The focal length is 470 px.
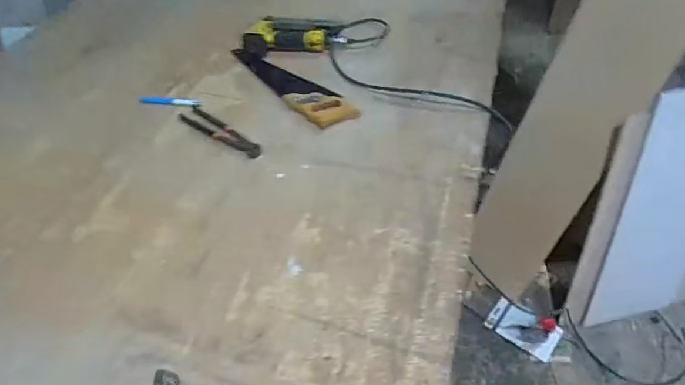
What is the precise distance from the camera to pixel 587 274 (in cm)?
143.2

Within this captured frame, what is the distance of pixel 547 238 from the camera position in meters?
1.622

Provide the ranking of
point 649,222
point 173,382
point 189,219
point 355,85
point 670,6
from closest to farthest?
point 173,382 < point 189,219 < point 355,85 < point 670,6 < point 649,222

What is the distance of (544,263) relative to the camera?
1.634 m

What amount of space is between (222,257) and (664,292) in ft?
4.789

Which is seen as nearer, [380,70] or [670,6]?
[380,70]

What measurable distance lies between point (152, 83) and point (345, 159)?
0.548 m

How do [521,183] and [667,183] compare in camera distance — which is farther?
[521,183]

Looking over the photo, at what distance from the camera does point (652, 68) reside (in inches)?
54.46

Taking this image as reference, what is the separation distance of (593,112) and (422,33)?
0.671 meters

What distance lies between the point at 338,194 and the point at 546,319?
3.304ft

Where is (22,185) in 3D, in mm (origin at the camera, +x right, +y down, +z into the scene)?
(-576, -13, 846)

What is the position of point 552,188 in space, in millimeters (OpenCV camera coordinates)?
(717, -13, 1603)

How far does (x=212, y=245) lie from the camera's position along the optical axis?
0.794 metres

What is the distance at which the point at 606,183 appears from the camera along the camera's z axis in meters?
1.259

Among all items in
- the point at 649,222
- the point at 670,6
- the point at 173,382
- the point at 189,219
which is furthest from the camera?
the point at 649,222

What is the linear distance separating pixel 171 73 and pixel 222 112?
10.82 inches

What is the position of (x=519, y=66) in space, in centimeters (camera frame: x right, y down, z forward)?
(93.2, -66.3, 247.1)

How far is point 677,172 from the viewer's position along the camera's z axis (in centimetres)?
140.6

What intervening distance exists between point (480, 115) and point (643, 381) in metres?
1.073

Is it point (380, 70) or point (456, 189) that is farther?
point (380, 70)

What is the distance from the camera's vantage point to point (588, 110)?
1491mm

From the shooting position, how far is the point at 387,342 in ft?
2.164
